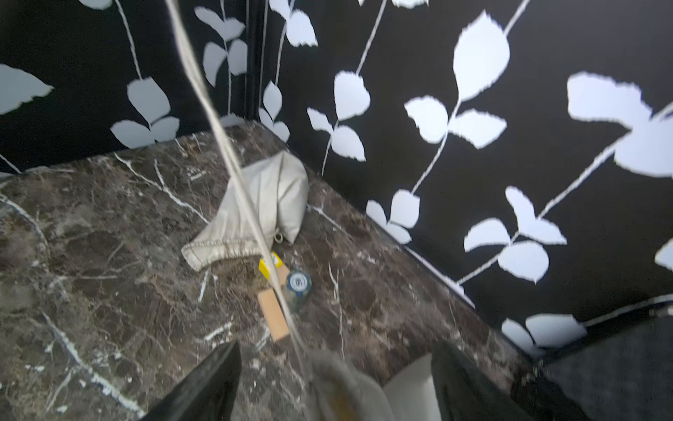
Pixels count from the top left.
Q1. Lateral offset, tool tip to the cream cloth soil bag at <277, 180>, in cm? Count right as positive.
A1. -10.7

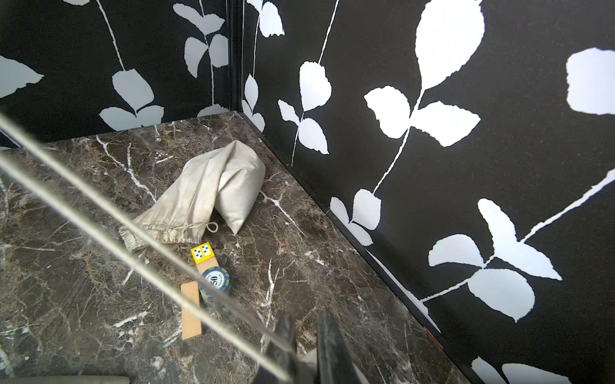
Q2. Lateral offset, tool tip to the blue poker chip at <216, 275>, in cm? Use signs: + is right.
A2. -12.8

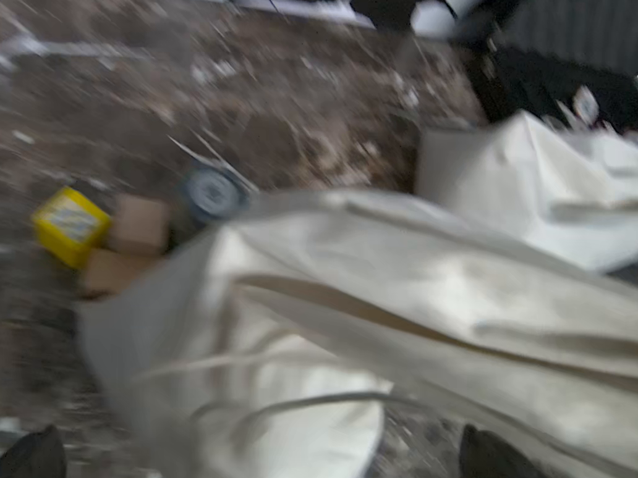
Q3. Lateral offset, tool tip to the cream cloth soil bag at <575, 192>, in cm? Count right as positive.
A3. 25.6

